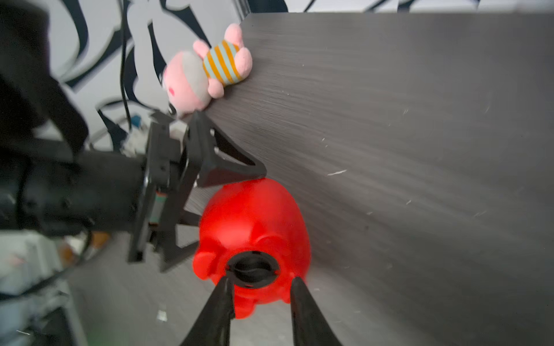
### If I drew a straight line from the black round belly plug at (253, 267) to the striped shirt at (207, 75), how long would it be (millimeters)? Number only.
353

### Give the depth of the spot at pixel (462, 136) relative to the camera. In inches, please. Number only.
9

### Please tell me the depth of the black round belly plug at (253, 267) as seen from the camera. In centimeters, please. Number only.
14

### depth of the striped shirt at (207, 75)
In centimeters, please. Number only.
37

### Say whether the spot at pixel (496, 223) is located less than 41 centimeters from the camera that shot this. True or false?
True

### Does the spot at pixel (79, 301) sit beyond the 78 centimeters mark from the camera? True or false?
False

